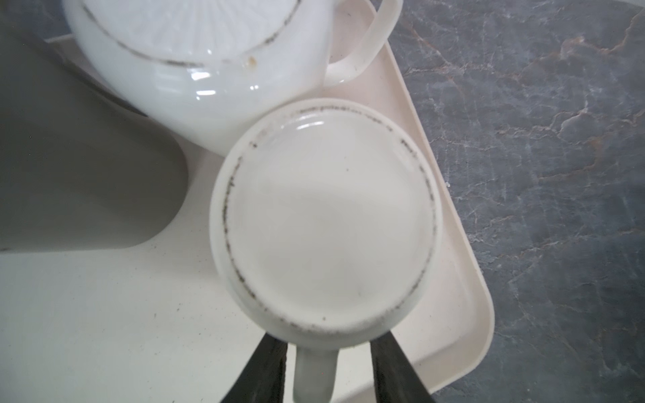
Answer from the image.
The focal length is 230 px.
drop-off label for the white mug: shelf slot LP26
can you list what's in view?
two white cup-like pieces with handles, a grey rounded container, a pale tray, a marbled surface, black gripper fingers

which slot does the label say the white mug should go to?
the label says it should go to slot LP26.

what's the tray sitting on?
the tray is sitting on a dark grey surface with a marble look.

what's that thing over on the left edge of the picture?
it's a smooth grey rounded object that looks like a container, partly cut off by the edge.

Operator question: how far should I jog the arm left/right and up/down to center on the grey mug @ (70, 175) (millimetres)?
left: 89; up: 60

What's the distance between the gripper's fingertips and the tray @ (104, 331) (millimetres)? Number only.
138

